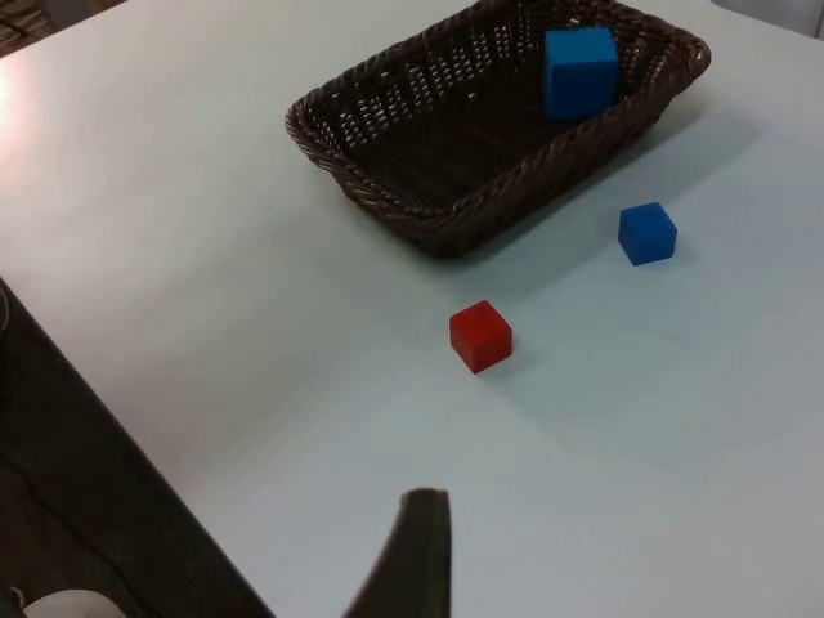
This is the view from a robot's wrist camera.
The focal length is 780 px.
The small blue block at pixel [648, 232] is where the red block at pixel [479, 331] has to end up. Which way does it move, left or right? right
Horizontal direction for moving the blue cube at pixel [582, 65] to the basket at pixel [433, 131]? (left/right) left
if the fingers only open to 0.02m, is the red block at pixel [479, 331] too wide for them? yes
can you tell me if the small blue block at pixel [648, 232] is down or up from the red block at pixel [479, 331] in the picture? up
